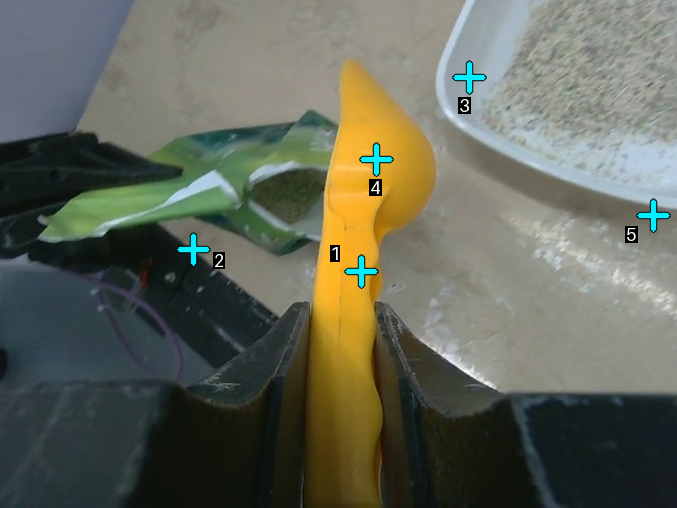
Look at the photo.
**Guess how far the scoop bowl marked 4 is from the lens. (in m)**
Roughly 0.164 m

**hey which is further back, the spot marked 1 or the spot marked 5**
The spot marked 5

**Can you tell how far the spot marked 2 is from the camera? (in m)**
Roughly 0.587 m

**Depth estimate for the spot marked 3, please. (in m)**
Roughly 0.438 m

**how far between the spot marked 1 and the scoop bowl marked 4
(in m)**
Roughly 0.051 m

